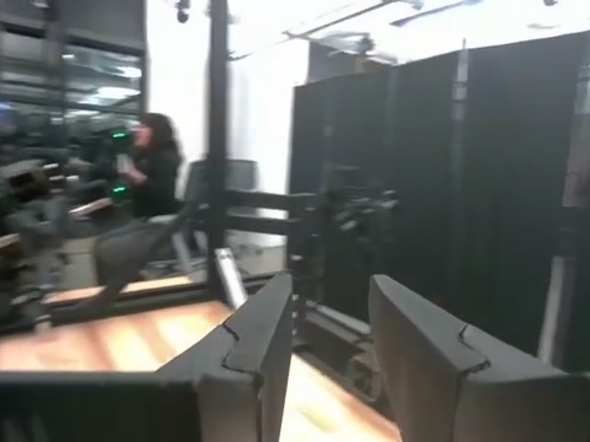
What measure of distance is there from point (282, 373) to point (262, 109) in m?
3.988

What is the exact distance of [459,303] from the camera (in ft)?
6.881

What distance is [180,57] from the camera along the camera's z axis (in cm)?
380.6

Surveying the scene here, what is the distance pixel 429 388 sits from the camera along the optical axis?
0.070 m

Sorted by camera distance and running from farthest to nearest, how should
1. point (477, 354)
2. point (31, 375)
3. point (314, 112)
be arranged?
point (314, 112) → point (477, 354) → point (31, 375)

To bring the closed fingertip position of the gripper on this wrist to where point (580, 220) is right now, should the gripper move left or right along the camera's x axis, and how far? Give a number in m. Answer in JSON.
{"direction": "right", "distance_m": 1.121}

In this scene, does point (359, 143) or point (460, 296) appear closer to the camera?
point (460, 296)

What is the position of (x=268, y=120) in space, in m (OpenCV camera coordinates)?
(-0.256, -0.978, 3.901)

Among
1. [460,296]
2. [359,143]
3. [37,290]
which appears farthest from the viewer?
[359,143]

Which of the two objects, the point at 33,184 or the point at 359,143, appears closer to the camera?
the point at 33,184

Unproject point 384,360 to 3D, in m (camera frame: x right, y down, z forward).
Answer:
(0.021, 0.033, 0.093)

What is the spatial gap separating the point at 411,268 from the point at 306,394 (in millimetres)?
1975

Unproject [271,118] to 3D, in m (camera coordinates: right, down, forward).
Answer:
(-0.232, -0.999, 3.887)

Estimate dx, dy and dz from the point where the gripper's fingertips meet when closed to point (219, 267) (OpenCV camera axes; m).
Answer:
(-0.162, 0.072, 0.691)

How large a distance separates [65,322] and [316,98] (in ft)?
8.370

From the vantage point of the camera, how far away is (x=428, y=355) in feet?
0.231

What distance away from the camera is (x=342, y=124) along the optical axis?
8.860ft

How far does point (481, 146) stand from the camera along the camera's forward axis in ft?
6.226

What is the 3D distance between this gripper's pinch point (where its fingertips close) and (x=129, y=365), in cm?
53.0

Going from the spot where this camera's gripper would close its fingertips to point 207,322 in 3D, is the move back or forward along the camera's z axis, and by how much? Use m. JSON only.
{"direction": "forward", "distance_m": 0.599}

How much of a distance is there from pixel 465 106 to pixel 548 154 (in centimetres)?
47.7

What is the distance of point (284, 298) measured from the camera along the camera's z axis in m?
0.087

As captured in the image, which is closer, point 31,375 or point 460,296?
point 31,375

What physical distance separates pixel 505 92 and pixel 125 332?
1828 mm

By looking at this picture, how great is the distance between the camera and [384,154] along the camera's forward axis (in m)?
2.427

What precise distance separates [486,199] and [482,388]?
2062mm

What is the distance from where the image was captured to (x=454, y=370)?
0.200ft
